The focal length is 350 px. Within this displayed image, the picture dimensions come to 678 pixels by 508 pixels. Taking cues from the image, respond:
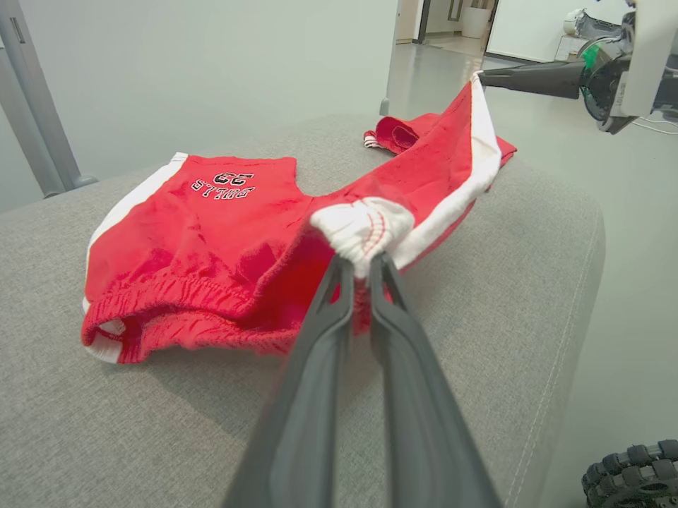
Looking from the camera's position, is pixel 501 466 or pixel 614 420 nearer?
pixel 501 466

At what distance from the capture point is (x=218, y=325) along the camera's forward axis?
17.3cm

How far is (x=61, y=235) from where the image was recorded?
0.295 m

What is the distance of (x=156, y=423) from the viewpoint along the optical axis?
0.602ft

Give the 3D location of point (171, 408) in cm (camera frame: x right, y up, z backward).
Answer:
(-9.1, -8.4, -19.0)

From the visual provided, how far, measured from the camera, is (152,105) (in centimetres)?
67.9

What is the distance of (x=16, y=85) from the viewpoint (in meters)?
0.507

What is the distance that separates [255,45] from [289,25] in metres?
0.113

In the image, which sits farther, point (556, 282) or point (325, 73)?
point (325, 73)

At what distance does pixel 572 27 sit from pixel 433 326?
154.77 inches

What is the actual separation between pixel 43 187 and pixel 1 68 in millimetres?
192

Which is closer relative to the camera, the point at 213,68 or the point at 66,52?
the point at 66,52

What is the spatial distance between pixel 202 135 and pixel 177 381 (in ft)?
2.358

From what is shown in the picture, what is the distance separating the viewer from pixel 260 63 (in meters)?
0.814

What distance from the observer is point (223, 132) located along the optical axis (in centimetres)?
82.4

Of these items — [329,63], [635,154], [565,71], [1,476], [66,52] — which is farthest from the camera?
[635,154]

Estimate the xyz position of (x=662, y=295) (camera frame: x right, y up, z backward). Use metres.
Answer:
(0.878, -0.114, -0.886)

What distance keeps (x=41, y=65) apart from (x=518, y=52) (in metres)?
4.165

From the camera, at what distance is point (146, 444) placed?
17.6cm

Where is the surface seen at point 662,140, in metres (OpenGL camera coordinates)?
(1.928, 0.678, -1.905)

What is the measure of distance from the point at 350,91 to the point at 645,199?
50.46 inches

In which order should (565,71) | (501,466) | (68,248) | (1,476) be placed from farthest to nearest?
(68,248) → (565,71) → (501,466) → (1,476)

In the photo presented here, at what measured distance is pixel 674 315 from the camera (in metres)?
0.816
